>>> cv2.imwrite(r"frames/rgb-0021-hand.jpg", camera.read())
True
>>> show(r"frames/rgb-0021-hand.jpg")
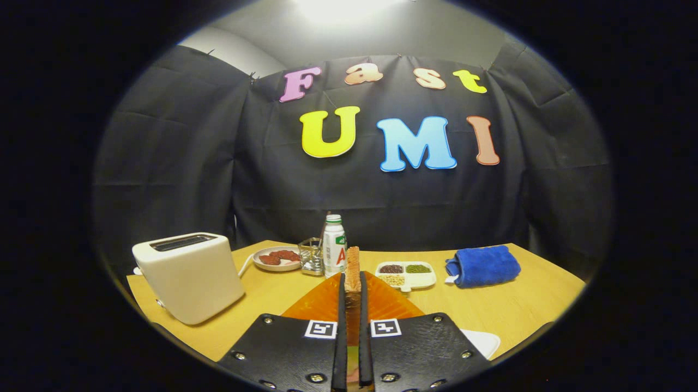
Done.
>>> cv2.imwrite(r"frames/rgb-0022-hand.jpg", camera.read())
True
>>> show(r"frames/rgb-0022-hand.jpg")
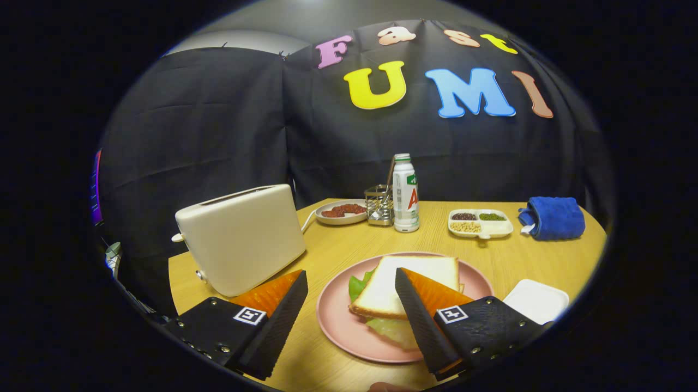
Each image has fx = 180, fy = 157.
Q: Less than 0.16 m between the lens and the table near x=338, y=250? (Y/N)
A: N
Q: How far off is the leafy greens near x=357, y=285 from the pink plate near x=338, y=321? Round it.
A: 0.06 m or so.
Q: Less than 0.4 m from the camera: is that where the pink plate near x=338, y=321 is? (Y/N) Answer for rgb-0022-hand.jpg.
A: Y
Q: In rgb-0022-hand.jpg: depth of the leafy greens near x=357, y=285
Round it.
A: Its depth is about 0.20 m.
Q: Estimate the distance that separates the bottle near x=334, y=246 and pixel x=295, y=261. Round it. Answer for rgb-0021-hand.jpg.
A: Straight line: 0.21 m.
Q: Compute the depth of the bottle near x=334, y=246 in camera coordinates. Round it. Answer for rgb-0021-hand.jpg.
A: I'd estimate 0.41 m.
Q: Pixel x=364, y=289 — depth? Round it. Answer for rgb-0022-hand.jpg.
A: Roughly 0.17 m from the viewpoint.
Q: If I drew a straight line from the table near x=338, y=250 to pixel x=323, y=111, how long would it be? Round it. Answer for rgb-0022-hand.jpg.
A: Roughly 0.83 m.
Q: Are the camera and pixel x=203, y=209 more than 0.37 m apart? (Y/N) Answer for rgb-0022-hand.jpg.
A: N
